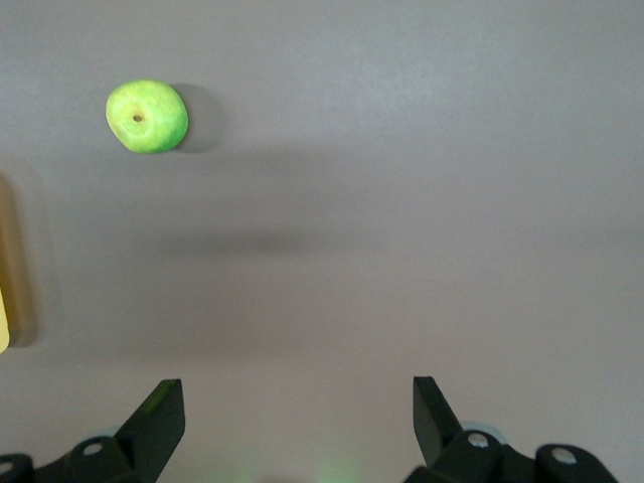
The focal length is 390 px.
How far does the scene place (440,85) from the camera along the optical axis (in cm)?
46.1

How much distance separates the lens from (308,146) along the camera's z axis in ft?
1.587

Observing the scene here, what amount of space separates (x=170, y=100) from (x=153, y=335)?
1.101 feet

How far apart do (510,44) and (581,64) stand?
0.292 feet

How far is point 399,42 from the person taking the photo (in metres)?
0.447

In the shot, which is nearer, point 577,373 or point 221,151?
point 221,151

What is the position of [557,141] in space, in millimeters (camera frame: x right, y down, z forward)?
(292, -127, 482)

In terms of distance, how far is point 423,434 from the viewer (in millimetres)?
134

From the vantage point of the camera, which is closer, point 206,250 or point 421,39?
point 421,39

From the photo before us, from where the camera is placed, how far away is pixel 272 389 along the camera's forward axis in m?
0.597

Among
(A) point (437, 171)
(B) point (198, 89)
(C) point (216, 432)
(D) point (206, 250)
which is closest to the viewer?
(B) point (198, 89)

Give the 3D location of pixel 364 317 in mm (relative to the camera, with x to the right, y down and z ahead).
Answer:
(58, 106, 558)

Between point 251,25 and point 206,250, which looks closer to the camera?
point 251,25

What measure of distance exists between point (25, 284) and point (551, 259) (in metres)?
0.732

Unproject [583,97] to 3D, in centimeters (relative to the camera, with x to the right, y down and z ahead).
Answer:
(31.2, -17.6, 46.6)

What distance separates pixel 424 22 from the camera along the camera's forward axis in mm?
440

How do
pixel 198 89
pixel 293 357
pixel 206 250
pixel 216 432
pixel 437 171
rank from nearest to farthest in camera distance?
pixel 198 89
pixel 437 171
pixel 206 250
pixel 293 357
pixel 216 432

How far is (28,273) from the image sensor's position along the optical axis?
0.536 meters

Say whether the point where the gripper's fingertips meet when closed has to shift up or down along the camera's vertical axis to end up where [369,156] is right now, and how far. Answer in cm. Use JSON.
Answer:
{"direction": "up", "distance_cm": 16.8}

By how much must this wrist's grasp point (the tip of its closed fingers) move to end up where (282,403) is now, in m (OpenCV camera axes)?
(-0.055, 0.190, 0.441)

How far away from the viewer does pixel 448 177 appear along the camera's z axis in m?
0.496

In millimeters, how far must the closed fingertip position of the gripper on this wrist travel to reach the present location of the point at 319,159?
364

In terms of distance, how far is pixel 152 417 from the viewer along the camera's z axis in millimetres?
121

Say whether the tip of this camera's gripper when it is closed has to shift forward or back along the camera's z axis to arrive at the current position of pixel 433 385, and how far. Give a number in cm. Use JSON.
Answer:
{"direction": "back", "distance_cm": 2.6}

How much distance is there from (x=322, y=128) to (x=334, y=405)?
41.5cm

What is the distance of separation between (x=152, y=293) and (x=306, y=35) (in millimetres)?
393

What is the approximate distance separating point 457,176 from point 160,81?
0.370 m
